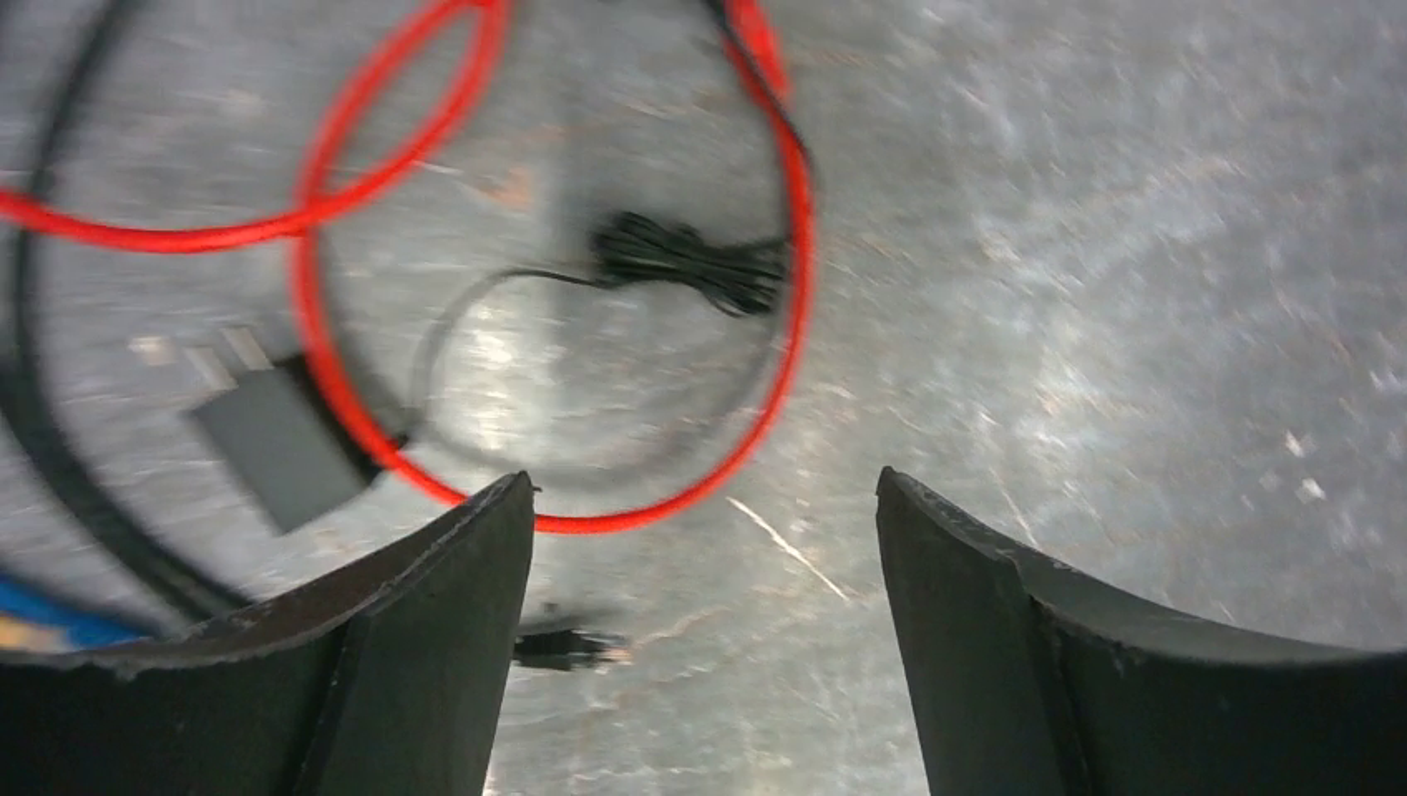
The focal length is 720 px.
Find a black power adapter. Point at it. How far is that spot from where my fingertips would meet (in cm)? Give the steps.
Where the fingertips would meet: at (705, 489), depth ~ 14.9 cm
Black power adapter: at (301, 465), depth ~ 22.9 cm
Ahead = object depth - fingertip depth = 22.9 - 14.9 = 8.0 cm
Right of the fingertips ~ -13.1 cm
Down from the fingertips ~ 0.2 cm
Straight-line distance = sqrt(ahead**2 + right**2 + down**2) = sqrt(8.0**2 + (-13.1)**2 + 0.2**2) = 15.4 cm
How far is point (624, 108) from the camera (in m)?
0.230
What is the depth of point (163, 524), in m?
0.244
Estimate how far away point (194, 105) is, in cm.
21.3
